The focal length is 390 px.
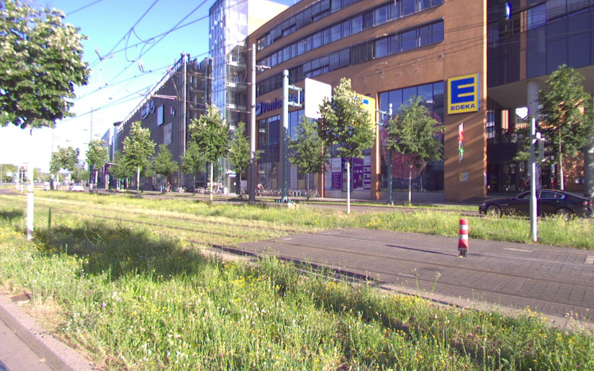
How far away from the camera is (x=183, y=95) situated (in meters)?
72.2

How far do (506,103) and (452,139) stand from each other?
12.3 meters

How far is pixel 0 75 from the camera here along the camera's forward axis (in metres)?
7.93

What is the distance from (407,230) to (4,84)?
11.7 meters

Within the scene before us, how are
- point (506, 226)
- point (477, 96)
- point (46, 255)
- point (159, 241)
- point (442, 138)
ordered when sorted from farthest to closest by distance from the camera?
point (442, 138)
point (477, 96)
point (506, 226)
point (159, 241)
point (46, 255)

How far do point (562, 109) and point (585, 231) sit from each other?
492 inches

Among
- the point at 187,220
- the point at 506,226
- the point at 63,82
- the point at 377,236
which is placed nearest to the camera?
the point at 63,82

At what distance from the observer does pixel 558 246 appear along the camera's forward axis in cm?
1023

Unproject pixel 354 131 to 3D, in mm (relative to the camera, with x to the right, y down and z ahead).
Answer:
(2555, -2338, 17162)

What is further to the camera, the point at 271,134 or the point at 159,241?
the point at 271,134

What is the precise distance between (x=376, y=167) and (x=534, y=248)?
28399 millimetres

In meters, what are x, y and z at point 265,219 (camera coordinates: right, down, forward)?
(-1.41, 1.49, 17.60)

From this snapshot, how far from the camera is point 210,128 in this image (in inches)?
991

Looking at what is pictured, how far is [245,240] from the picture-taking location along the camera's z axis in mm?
11407

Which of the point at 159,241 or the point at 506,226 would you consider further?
the point at 506,226

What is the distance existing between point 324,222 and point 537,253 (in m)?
7.89

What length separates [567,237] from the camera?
10685 millimetres

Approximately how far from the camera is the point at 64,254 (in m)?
7.80

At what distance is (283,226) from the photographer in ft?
49.0

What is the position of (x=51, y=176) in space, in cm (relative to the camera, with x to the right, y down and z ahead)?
(-4082, -153, 6623)

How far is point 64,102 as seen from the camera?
8607 mm

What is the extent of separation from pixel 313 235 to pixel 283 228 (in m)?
1.84
